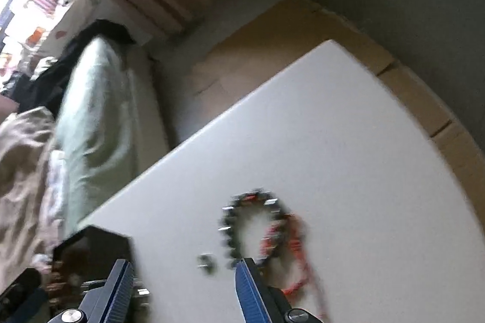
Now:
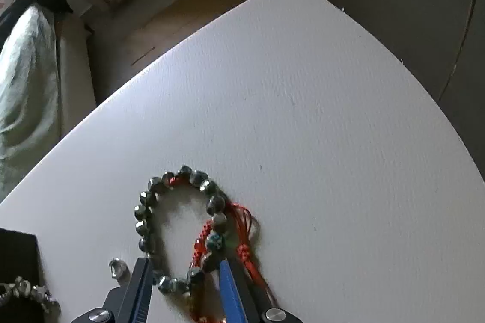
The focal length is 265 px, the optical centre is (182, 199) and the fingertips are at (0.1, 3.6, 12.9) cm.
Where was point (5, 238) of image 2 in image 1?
[109, 238]
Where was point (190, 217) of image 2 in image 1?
[260, 224]
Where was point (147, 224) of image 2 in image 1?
[231, 229]
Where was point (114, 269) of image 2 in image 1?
[204, 261]
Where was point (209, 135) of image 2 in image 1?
[276, 167]
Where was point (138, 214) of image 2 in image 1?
[221, 222]
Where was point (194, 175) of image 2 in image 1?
[262, 195]
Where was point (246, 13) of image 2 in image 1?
[299, 72]
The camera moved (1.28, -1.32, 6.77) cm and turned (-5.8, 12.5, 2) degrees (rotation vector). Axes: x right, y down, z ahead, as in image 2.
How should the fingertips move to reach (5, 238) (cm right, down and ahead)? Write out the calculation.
Same point in image 1: (109, 238)
Lens distortion: too large to triangulate
Depth by eye ≈ 18.5 cm
Right of the camera ≈ -14.9 cm
Down from the camera ≈ 3.3 cm
From the fingertips = (right, down, depth) − fingertips = (-14.9, 3.3, 18.5) − (0.1, 3.6, 12.9) = (-15.0, -0.3, 5.6) cm
Between the fingers? no
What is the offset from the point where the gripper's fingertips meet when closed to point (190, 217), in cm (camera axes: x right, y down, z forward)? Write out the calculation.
Same point in image 1: (260, 224)
Lens distortion: too large to triangulate
Depth by eye ≈ 14.1 cm
Right of the camera = (x − centre x) × depth ÷ focal length = (190 − 182) × 14.1 ÷ 265 = 0.4 cm
Down from the camera = (y − centre y) × depth ÷ focal length = (217 − 199) × 14.1 ÷ 265 = 1.0 cm
From the fingertips = (right, down, depth) − fingertips = (0.4, 1.0, 14.1) − (0.1, 3.6, 12.9) = (0.3, -2.6, 1.2) cm
Between the fingers? no
